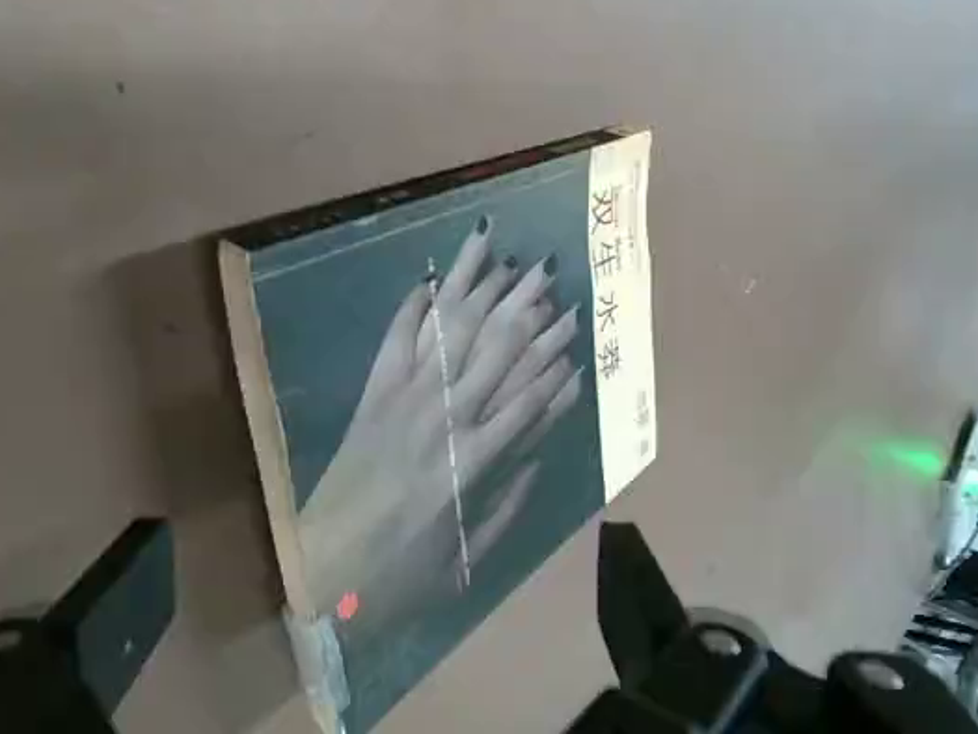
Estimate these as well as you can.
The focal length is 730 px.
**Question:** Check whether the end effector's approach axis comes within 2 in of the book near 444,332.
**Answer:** Yes

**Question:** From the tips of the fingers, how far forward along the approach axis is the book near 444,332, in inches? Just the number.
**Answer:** 3.3

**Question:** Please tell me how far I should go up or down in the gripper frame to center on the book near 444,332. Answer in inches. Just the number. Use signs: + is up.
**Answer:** 1.1

